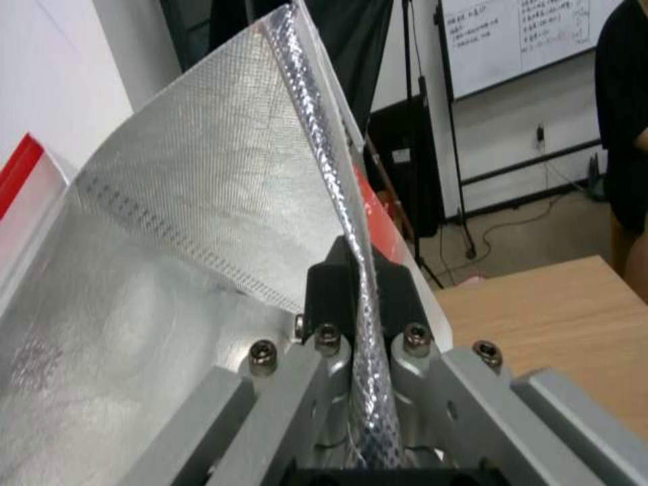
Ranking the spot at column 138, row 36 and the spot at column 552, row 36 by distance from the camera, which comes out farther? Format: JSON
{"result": "spot at column 552, row 36"}
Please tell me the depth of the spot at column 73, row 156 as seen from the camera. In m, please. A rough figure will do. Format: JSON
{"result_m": 0.8}
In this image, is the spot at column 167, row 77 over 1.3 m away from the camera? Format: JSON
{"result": false}
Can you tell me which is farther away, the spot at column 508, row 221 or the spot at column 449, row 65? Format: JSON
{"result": "spot at column 508, row 221"}
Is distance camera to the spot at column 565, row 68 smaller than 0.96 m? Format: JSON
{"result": false}
